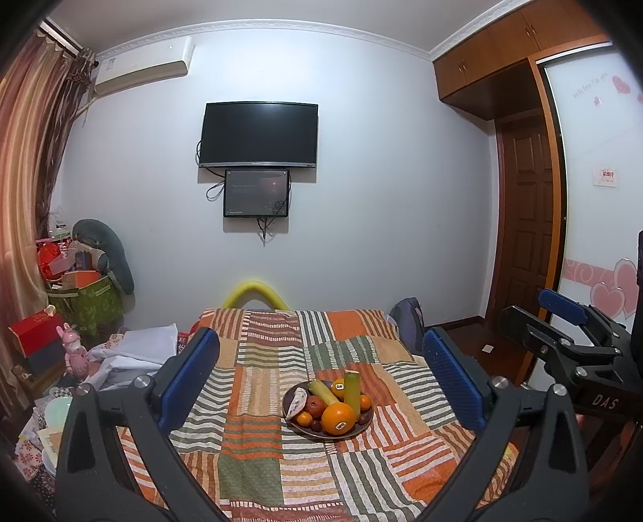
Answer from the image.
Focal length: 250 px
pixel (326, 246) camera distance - 1.623m
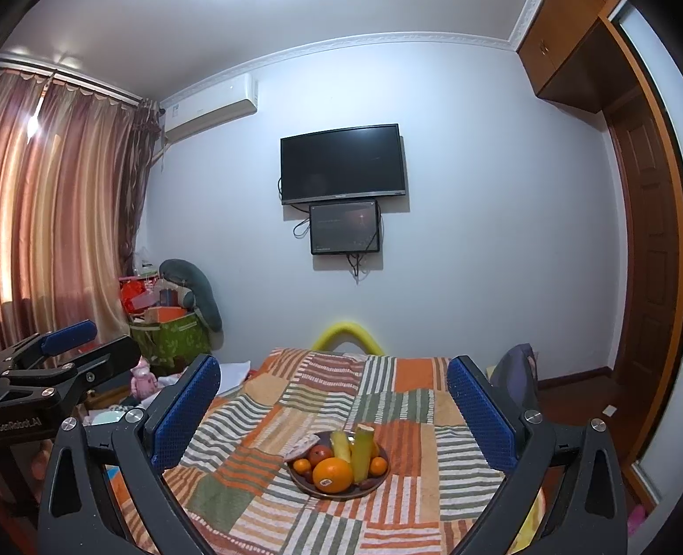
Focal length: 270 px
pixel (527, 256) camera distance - 1.368m
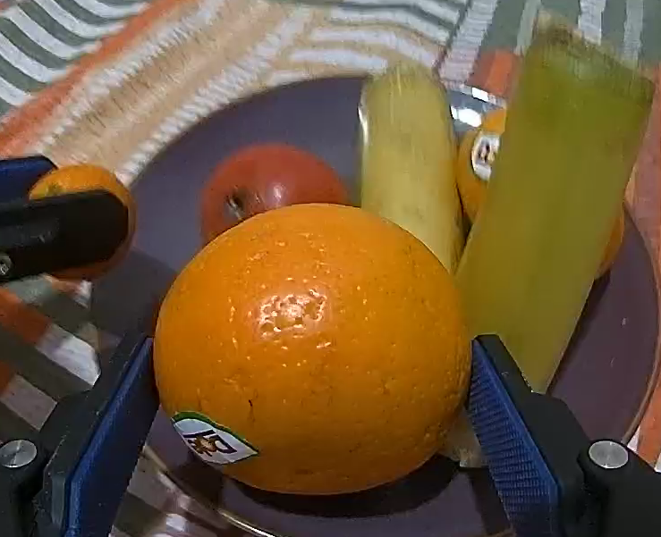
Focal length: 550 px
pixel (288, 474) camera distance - 0.104m
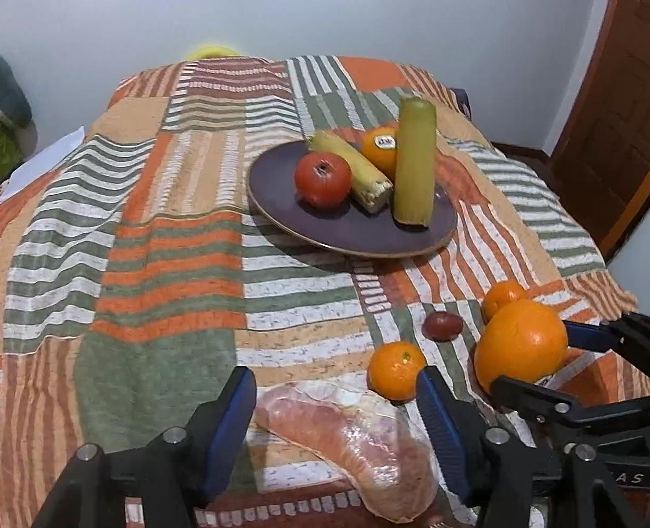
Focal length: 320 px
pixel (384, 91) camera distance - 0.485m
